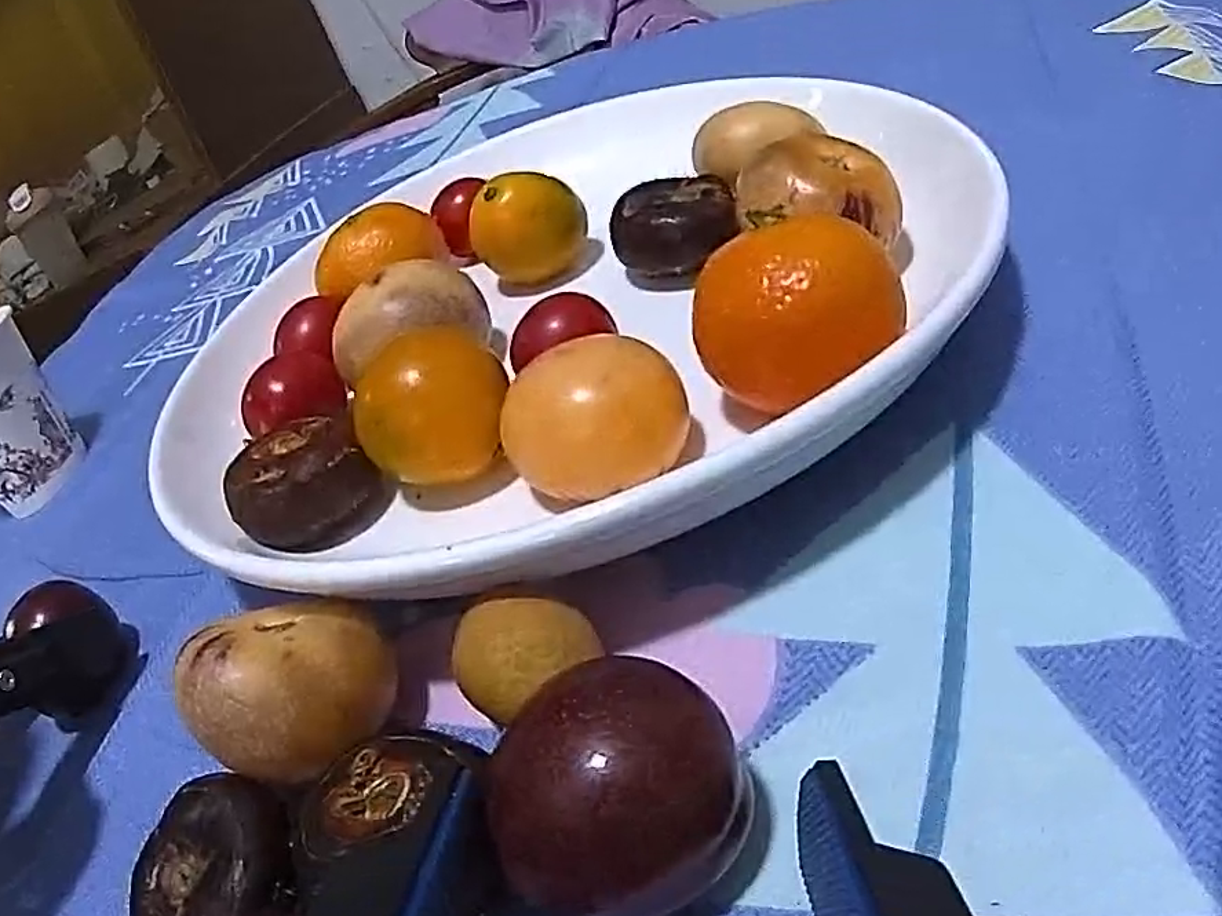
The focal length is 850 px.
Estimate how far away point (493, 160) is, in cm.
31.3
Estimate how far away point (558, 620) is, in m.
0.145
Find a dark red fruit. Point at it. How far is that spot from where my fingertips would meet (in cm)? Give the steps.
Where the fingertips would meet: pixel (650, 803), depth ~ 12.9 cm
Dark red fruit: pixel (565, 316), depth ~ 19.8 cm
Forward = object depth - fingertip depth = 19.8 - 12.9 = 6.9 cm
Right of the fingertips ~ -2.0 cm
Down from the fingertips ~ -9.7 cm
Total distance = sqrt(forward**2 + right**2 + down**2) = sqrt(6.9**2 + (-2.0)**2 + (-9.7)**2) = 12.1 cm
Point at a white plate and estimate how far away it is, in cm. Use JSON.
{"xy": [604, 142], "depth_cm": 30.3}
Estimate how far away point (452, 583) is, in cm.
14.5
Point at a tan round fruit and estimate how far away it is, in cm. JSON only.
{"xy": [281, 689], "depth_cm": 14.0}
